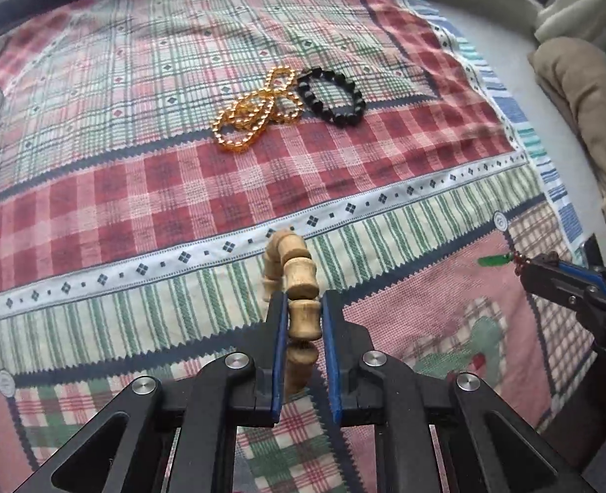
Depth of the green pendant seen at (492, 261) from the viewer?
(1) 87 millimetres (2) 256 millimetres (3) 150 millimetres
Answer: 2
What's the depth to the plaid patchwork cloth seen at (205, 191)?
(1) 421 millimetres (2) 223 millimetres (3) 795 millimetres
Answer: 2
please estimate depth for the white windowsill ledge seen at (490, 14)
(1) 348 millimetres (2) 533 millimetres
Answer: 2
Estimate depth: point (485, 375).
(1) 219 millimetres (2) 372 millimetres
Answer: 1
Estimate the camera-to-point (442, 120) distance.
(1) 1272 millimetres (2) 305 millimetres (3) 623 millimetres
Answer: 2
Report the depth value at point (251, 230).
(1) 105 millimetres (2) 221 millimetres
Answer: 2
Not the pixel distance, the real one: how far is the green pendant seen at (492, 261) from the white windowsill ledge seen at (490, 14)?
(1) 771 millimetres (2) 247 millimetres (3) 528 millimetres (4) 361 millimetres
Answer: 1
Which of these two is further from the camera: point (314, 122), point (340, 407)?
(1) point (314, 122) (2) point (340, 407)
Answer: 1
